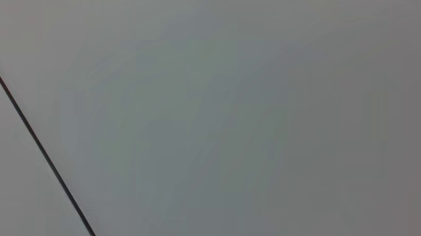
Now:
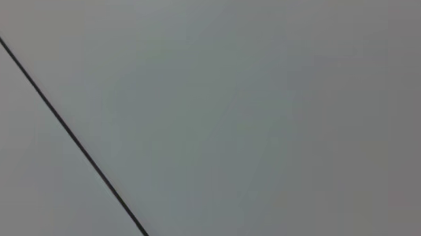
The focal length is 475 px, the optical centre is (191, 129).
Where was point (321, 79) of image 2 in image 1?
[279, 93]
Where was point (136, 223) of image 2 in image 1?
[81, 218]
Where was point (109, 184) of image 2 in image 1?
[58, 175]
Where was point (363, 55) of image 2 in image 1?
[322, 74]
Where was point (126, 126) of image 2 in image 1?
[82, 118]
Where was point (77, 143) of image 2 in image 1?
[30, 131]
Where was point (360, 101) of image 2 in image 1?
[314, 119]
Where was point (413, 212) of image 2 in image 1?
[349, 231]
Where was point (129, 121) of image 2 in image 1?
[85, 114]
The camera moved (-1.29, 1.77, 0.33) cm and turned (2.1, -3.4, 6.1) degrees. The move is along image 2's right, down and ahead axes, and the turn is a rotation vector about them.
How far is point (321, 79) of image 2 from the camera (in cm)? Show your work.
Match in image 1: (279, 93)
Lens distortion: small
With the camera's turn undone = (279, 93) rotated by (-2.1, 3.4, -6.1) degrees = (305, 99)
Disparity in y = 99 - 79 = 20 px
Pixels from centre = 99 - 129 = -30 px
Depth = (focal length × move down - pixels from centre × move ahead) / disparity = (475 × 1.77 - (-30) × 0.33) / 20 = (840.75 - (-9.9)) / 20 = 850.65 / 20 = 42.5 cm
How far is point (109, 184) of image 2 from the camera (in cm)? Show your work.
Match in image 1: (58, 175)
Lens distortion: small
With the camera's turn undone = (58, 175) rotated by (-2.1, 3.4, -6.1) degrees = (94, 204)
Disparity in y = 204 - 184 = 20 px
Pixels from centre = 204 - 129 = 75 px
Depth = (focal length × move down - pixels from centre × move ahead) / disparity = (475 × 1.77 - 75 × 0.33) / 20 = (840.75 - 24.75) / 20 = 816 / 20 = 40.8 cm
